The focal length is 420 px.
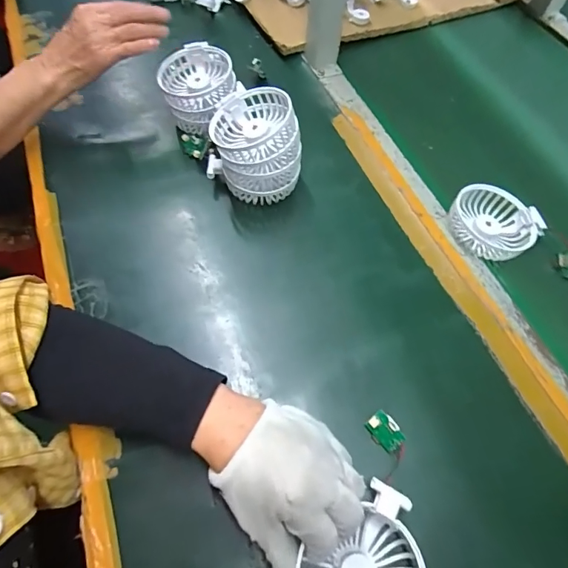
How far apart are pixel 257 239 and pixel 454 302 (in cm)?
21.8

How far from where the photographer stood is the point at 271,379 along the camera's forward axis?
1.323 feet

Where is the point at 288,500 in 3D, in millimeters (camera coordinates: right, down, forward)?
(2, 134, 292)

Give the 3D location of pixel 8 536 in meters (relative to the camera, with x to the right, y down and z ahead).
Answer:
(-0.155, 0.139, 0.260)

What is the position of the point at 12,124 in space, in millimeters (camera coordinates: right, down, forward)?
(-293, -173, 432)

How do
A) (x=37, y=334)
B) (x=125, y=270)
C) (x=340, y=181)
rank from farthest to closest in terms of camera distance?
1. (x=340, y=181)
2. (x=125, y=270)
3. (x=37, y=334)

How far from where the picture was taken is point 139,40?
0.429 metres

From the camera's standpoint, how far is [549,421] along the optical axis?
1.292 ft

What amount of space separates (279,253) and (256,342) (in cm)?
10.4

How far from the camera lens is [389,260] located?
464 mm

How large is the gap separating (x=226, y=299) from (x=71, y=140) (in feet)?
0.940

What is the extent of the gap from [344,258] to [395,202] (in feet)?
0.316

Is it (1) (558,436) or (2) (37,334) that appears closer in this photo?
(2) (37,334)

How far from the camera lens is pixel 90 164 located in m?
0.499

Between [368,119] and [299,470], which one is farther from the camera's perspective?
[368,119]

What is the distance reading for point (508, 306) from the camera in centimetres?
44.1

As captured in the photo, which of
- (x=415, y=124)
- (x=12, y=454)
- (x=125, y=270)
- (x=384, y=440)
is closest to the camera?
(x=12, y=454)

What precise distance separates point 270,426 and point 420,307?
203mm

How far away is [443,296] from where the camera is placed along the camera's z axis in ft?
1.450

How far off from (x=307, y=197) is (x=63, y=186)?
0.287m

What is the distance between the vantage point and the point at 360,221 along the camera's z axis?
48.7 centimetres

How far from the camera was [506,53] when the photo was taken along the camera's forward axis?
2.235ft

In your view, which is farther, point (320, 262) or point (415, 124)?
point (415, 124)
